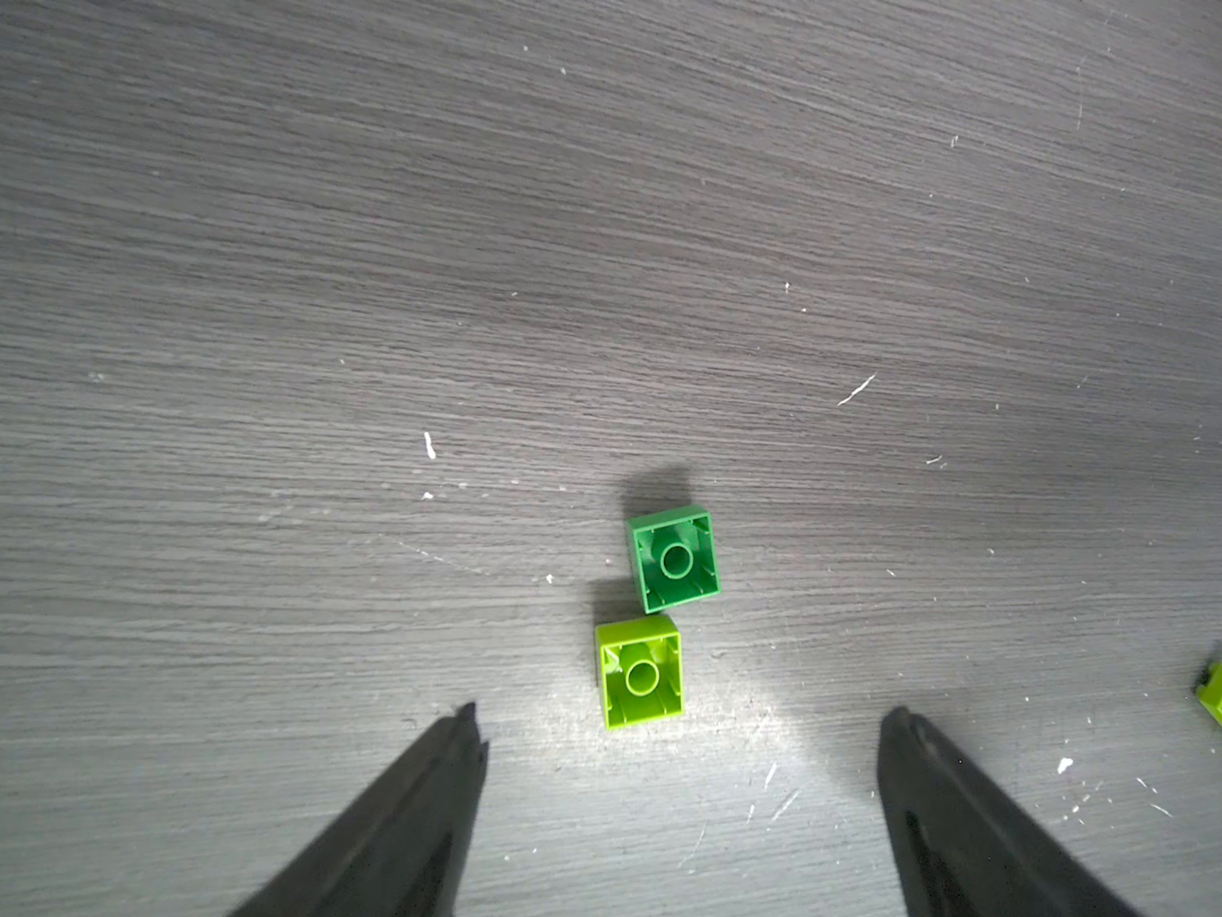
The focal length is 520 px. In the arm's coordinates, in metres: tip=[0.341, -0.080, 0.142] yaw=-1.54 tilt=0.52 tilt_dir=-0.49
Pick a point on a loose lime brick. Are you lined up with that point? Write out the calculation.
Loose lime brick: at (641, 673)
Going straight down, the gripper lands at: (584, 575)
Gap right in the picture ≈ 0.021 m
Gap up in the picture ≈ -0.035 m
Picture right, in the arm's axes = (cos(yaw), sin(yaw)) = (cos(-1.54), sin(-1.54)) = (0.031, -1.000)
Picture up, in the arm's axes = (-sin(yaw), cos(yaw)) = (1.000, 0.031)
Move = gap right × picture right + gap up × picture up = 0.021 × (0.031, -1.000) + (-0.035) × (1.000, 0.031) = (-0.034, -0.022) m
Goal = tip + move = (0.341, -0.080) + (-0.034, -0.022) = (0.307, -0.102) m
Distance to move = √((-0.034)² + (-0.022)²) = 0.040 m
Lined up (within 0.02 m)? 0.040 ≥ 0.02, so no
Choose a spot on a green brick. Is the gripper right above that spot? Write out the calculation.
Green brick: at (674, 557)
Going straight down, the gripper lands at: (584, 575)
Gap right in the picture ≈ 0.035 m
Gap up in the picture ≈ 0.008 m
Picture right, in the arm's axes = (cos(yaw), sin(yaw)) = (cos(-1.54), sin(-1.54)) = (0.031, -1.000)
Picture up, in the arm's axes = (-sin(yaw), cos(yaw)) = (1.000, 0.031)
Move = gap right × picture right + gap up × picture up = 0.035 × (0.031, -1.000) + 0.008 × (1.000, 0.031) = (0.009, -0.035) m
Goal = tip + move = (0.341, -0.080) + (0.009, -0.035) = (0.350, -0.115) m
Distance to move = √(0.009² + (-0.035)²) = 0.036 m
Lined up (within 0.02 m)? 0.036 ≥ 0.02, so no
